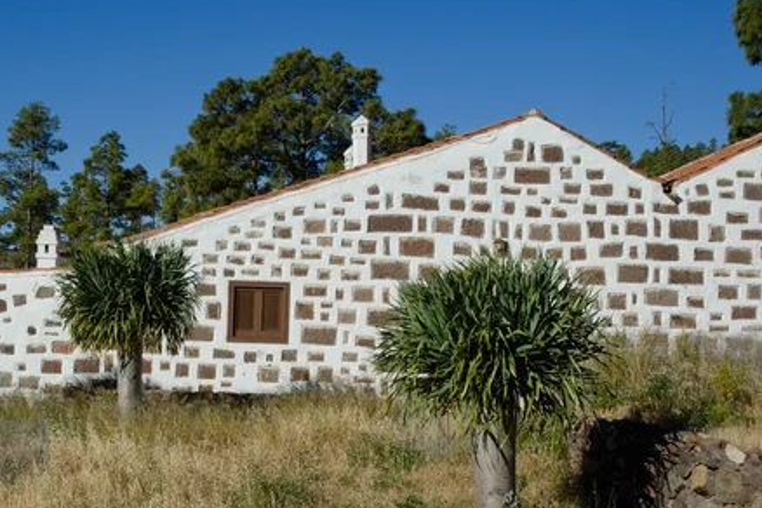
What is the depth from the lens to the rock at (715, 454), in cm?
828.1
